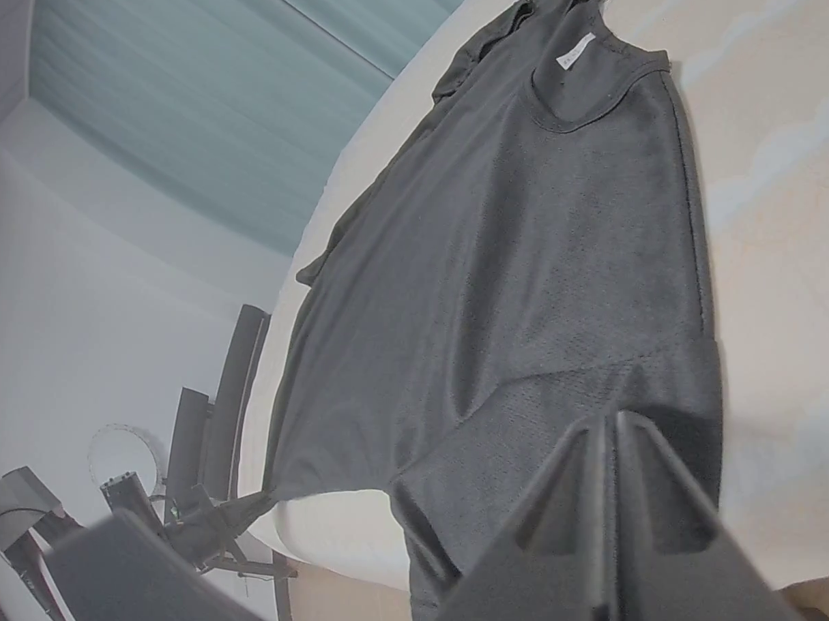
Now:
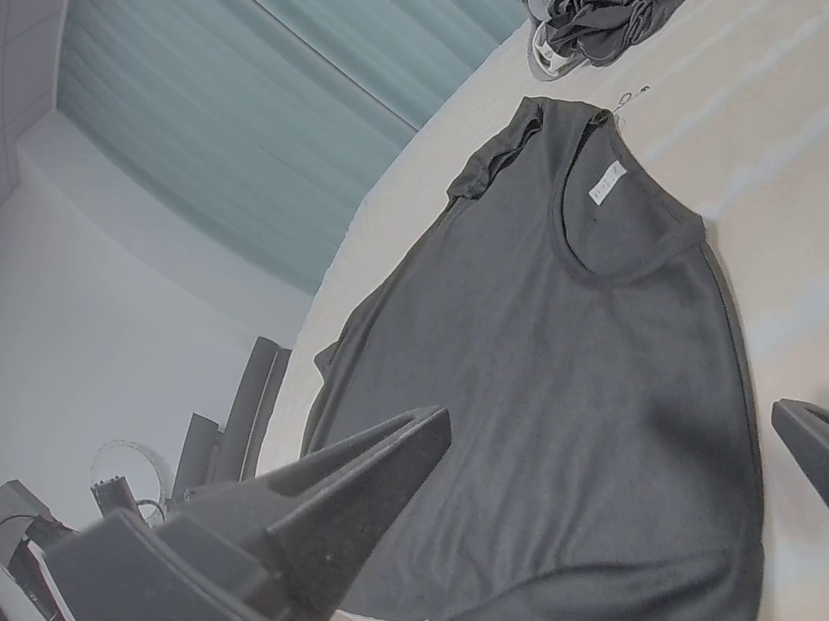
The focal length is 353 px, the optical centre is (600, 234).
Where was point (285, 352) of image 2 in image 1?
[267, 317]
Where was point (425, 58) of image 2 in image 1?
[402, 5]
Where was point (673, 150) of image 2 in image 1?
[666, 16]
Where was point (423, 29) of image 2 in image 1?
out of view
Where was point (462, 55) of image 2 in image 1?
[441, 0]
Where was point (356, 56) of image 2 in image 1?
[330, 6]
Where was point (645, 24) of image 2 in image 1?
out of view
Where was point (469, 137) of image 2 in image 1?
[447, 64]
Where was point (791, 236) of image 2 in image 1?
[805, 60]
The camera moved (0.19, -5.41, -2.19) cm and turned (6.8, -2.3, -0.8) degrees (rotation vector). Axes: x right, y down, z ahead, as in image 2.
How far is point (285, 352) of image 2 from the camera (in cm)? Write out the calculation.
Same point in image 1: (267, 317)
Lens distortion: too large to triangulate
Estimated depth ≈ 175.8 cm
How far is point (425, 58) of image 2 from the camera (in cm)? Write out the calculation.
Same point in image 1: (402, 5)
Lens distortion: too large to triangulate
Estimated depth ≈ 140.6 cm
